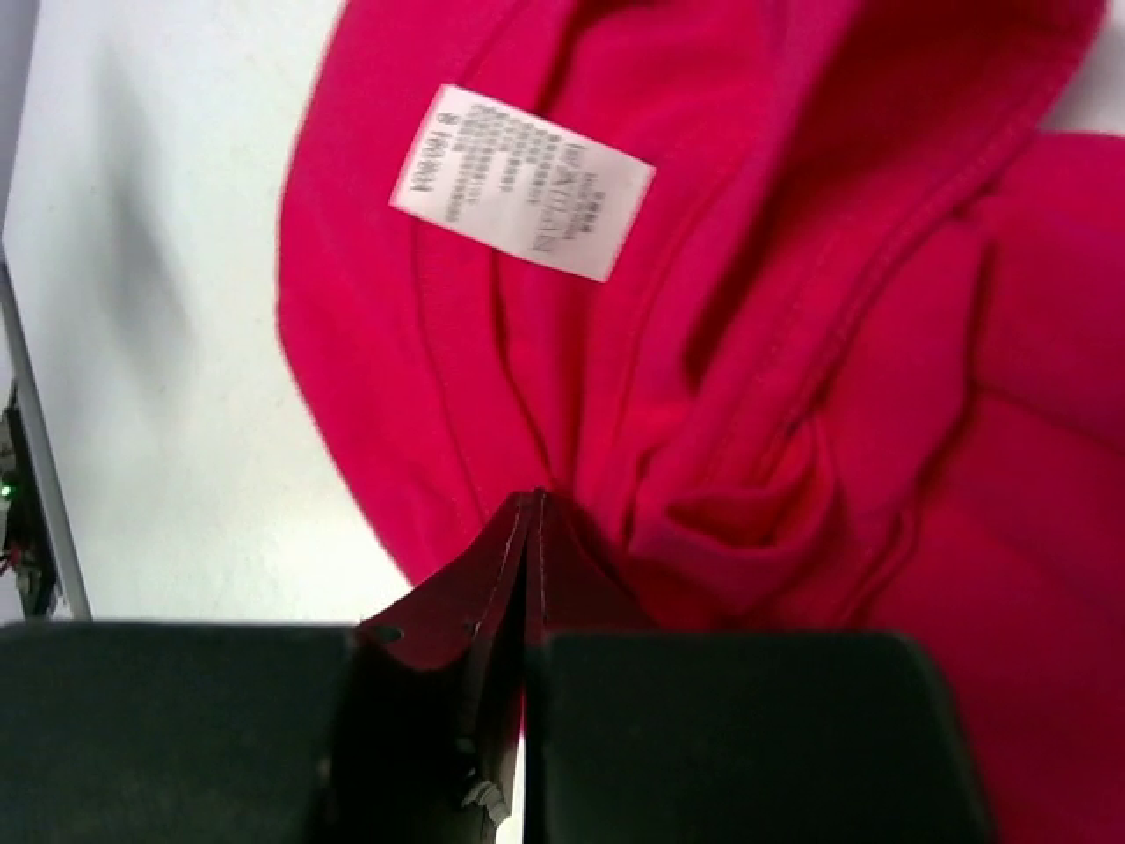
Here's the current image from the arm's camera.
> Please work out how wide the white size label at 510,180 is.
About 2.4cm
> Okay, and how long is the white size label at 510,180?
About 4.3cm
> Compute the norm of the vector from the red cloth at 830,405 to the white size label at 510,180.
About 6.9cm
